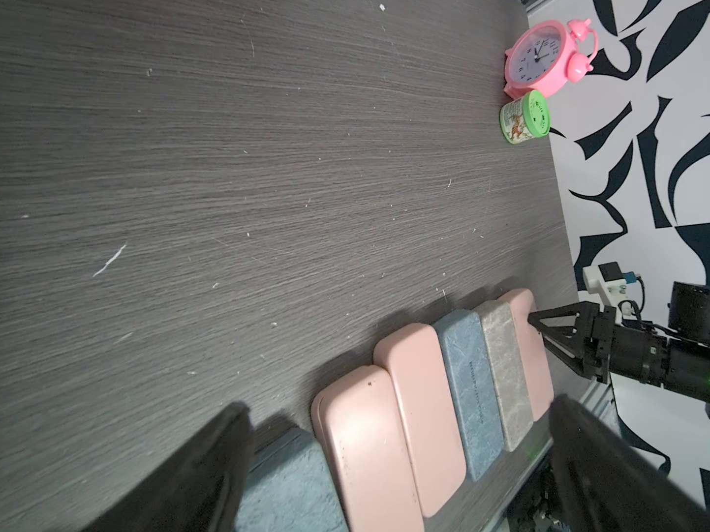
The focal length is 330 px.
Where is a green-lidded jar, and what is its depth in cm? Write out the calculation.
Position in the image: (524, 115)
Edges: (500, 124), (547, 110)
Size in pixels = sqrt((547 - 500)^2 + (124 - 110)^2) = 49 px
Actual size ≈ 7.4 cm
Depth = focal length * actual size / size in pixels = 330 * 7.4 / 49 = 49.8 cm
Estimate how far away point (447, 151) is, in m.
0.439
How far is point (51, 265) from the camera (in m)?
0.189
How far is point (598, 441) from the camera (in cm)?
7.6
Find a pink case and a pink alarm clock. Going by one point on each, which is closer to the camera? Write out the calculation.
Pink case: at (406, 355), depth ≈ 31.4 cm
Pink alarm clock: at (547, 60), depth ≈ 51.0 cm
Comparison: 31.4 < 51.0
Closer to the camera: pink case
